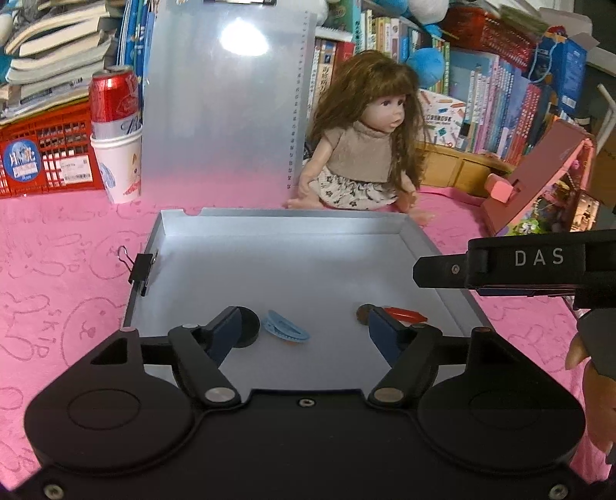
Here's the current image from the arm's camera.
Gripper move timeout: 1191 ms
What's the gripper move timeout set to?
The gripper move timeout is 1191 ms.

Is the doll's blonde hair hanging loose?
It's loose, but brown, not blonde.

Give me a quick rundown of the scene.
A shallow grey tray with a few small items in it sits on a pink patterned cloth. Behind it are a long-haired doll, a drink can on a paper cup, and lots of books. Black gripper parts fill the bottom of the frame, and another black piece comes in from the right.

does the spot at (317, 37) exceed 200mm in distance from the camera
Yes.

